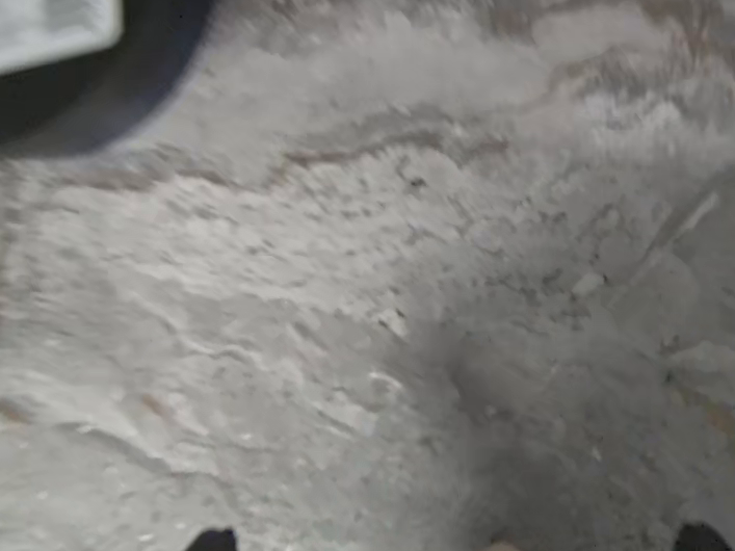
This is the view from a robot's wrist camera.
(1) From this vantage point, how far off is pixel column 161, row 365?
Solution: 6.4 inches
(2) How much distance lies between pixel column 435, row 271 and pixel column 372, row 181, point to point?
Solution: 0.9 inches
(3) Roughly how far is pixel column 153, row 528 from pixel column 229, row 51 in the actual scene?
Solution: 3.9 inches
